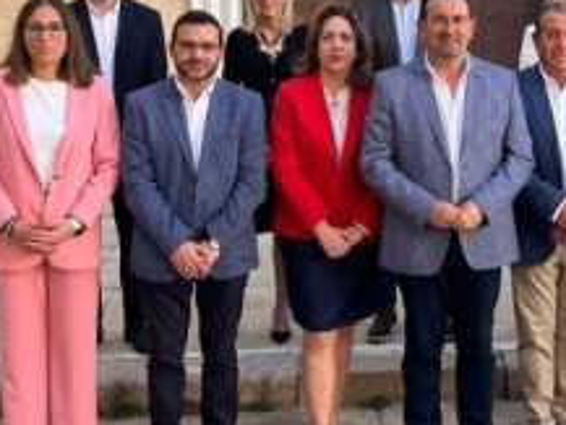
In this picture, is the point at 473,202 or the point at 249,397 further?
the point at 249,397

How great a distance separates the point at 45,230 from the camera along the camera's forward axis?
4.05 metres

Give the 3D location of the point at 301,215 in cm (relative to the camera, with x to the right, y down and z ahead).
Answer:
(7, 1, 407)

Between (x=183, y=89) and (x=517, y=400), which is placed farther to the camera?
(x=517, y=400)

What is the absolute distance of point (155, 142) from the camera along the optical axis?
409 cm

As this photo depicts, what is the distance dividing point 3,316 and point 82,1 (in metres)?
1.53

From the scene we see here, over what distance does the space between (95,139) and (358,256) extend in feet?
3.39

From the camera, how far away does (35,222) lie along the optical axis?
13.4 feet

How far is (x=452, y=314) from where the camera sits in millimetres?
4138

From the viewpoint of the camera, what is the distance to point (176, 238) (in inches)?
158

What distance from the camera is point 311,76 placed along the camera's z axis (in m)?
4.14

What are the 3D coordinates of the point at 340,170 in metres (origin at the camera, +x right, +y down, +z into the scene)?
(0.21, -0.15, 4.10)

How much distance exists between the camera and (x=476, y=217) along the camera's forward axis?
12.6 feet

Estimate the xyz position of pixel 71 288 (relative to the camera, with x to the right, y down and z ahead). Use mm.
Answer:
(-744, 267, 4180)

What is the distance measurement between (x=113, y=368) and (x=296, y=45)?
1.63m

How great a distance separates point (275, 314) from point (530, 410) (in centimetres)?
151

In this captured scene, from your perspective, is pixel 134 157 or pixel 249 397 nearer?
pixel 134 157

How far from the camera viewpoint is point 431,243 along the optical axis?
12.9 ft

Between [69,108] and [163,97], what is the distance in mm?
325

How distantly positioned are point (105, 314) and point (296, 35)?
200cm

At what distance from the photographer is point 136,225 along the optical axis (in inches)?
164
